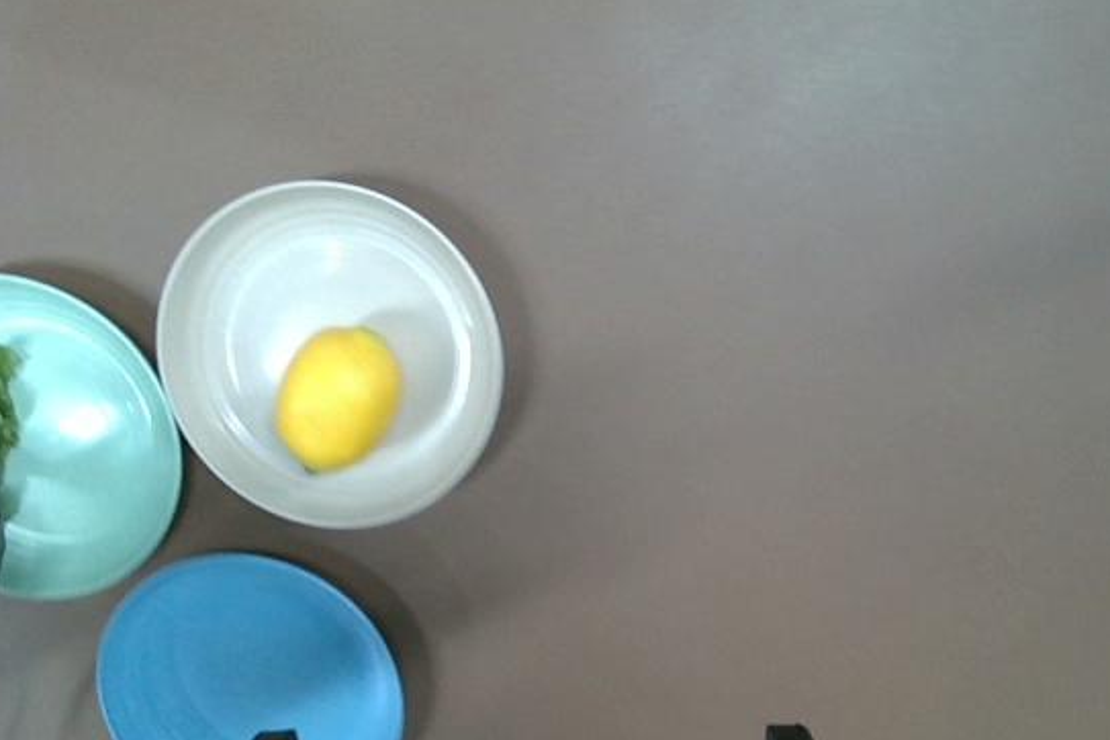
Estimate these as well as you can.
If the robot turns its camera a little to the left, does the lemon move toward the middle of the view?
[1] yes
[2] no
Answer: [1] yes
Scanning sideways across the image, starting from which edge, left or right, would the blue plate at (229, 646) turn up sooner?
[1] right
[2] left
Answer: [2] left
